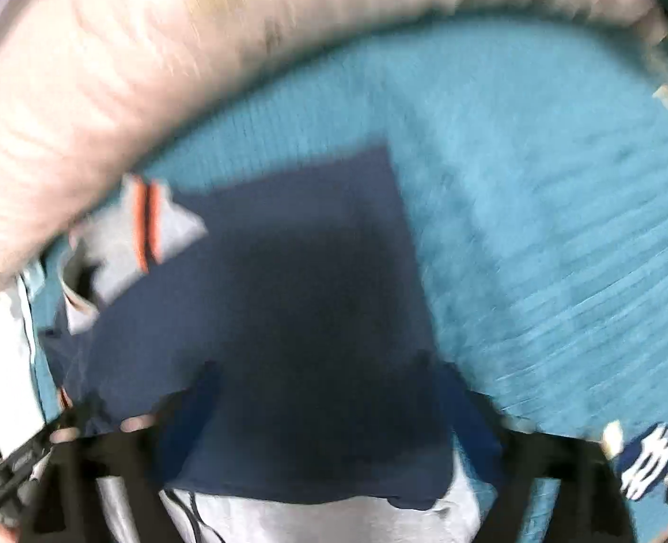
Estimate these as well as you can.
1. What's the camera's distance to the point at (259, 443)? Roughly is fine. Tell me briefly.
15 centimeters or so.
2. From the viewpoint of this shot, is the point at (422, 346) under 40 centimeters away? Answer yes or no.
yes
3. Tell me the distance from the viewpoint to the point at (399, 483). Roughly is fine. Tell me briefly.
Its depth is about 14 centimeters.
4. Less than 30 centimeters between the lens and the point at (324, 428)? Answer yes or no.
yes
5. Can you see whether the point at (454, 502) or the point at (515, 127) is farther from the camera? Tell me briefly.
The point at (515, 127), it's more distant.
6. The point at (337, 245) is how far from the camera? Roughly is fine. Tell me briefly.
The point at (337, 245) sits about 17 centimeters away.
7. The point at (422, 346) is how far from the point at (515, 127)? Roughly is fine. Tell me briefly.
Approximately 16 centimeters.
